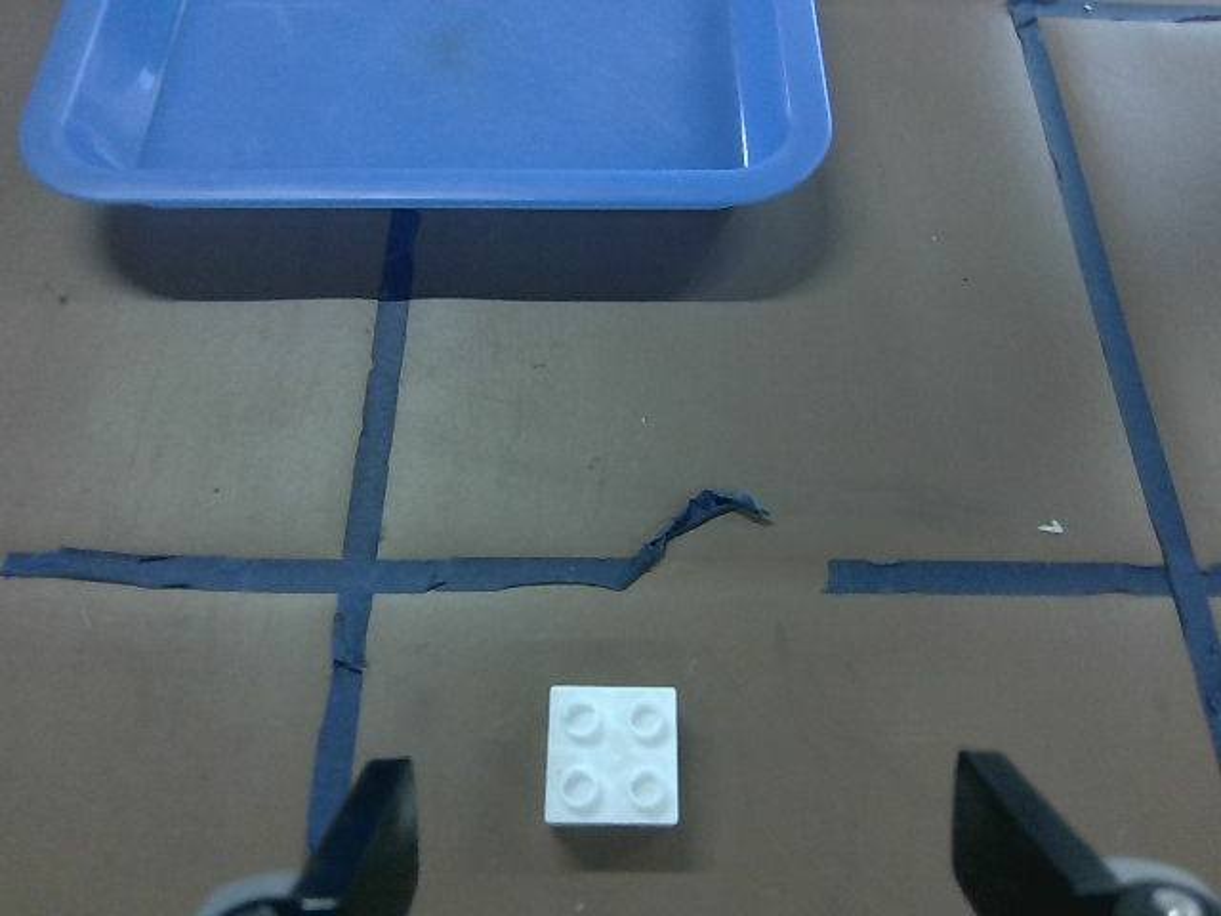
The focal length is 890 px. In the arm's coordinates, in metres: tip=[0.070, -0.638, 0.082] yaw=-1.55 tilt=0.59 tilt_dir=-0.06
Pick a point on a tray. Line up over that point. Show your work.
Tray: at (166, 104)
Going straight down, the gripper lands at: (656, 815)
Gap right in the image ≈ -0.170 m
Gap up in the image ≈ 0.245 m
Image right, in the arm's axes = (cos(yaw), sin(yaw)) = (cos(-1.55), sin(-1.55)) = (0.021, -1.000)
Image up, in the arm's axes = (-sin(yaw), cos(yaw)) = (1.000, 0.021)
Move = gap right × image right + gap up × image up = -0.170 × (0.021, -1.000) + 0.245 × (1.000, 0.021) = (0.241, 0.175) m
Target = tip + move = (0.070, -0.638) + (0.241, 0.175) = (0.311, -0.463) m
Length of the move = √(0.241² + 0.175²) = 0.298 m
Lined up already (within 0.02 m)? 0.298 ≥ 0.02, so no
